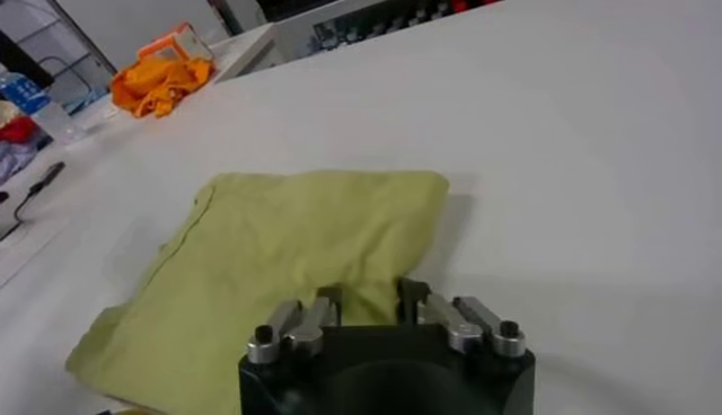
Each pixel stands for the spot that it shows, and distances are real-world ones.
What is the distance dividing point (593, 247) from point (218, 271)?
267 mm

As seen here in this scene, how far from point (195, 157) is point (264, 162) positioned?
156mm

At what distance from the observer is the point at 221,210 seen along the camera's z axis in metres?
0.37

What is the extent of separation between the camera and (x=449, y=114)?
1.150 feet

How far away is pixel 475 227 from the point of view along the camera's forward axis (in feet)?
0.83

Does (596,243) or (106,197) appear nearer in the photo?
(596,243)

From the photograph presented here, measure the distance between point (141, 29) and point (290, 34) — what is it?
4.924 feet

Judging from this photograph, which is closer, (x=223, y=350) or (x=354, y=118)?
(x=223, y=350)

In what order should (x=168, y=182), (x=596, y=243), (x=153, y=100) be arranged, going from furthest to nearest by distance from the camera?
(x=153, y=100) > (x=168, y=182) > (x=596, y=243)

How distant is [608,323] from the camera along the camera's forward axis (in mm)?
182

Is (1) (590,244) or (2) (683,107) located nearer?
(1) (590,244)

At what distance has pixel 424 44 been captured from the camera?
1.536 feet

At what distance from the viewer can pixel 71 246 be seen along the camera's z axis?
49.7 centimetres

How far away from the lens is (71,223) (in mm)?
551

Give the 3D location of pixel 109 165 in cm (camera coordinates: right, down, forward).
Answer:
(-46.3, -8.5, 67.4)

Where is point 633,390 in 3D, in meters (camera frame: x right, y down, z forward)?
(0.116, 0.077, 0.160)

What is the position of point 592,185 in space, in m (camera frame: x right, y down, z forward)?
(0.146, -0.017, 0.238)

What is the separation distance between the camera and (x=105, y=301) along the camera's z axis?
1.227 ft

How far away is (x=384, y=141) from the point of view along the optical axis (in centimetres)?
36.4

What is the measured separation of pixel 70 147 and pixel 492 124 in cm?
100.4

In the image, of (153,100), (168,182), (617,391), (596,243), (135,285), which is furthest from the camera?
(153,100)

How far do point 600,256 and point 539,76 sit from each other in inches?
7.72

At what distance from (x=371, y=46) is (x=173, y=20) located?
6.376ft
